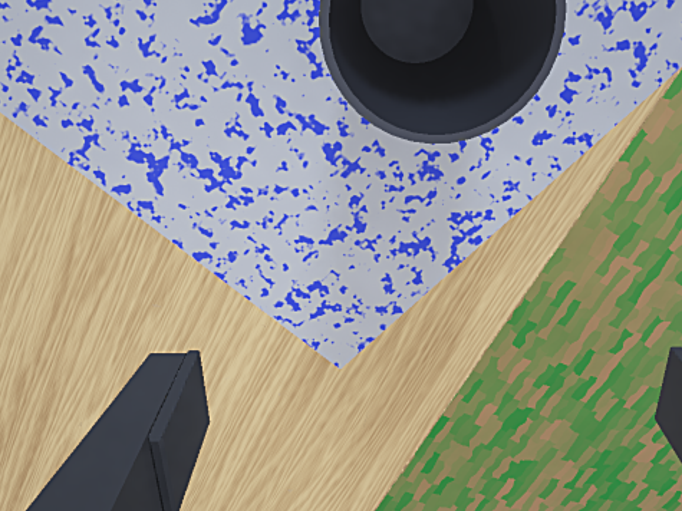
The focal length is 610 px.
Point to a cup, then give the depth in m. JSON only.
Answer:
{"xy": [442, 13], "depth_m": 0.247}

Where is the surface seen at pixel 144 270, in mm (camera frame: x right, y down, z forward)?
(-96, 7, 307)

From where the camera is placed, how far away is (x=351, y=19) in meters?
0.221

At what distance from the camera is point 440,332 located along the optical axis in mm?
322

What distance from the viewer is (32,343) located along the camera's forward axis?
32.6 cm

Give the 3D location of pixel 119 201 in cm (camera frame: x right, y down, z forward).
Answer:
(-10.3, -2.6, 29.0)

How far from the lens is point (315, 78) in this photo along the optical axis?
0.863 feet

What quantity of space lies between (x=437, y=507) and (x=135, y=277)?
122.7 cm

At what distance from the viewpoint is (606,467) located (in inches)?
51.67

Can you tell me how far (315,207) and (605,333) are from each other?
1027mm

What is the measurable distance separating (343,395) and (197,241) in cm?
11.7

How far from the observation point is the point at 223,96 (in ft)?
0.877

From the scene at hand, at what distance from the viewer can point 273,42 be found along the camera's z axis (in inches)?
10.11

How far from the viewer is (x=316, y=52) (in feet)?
0.847
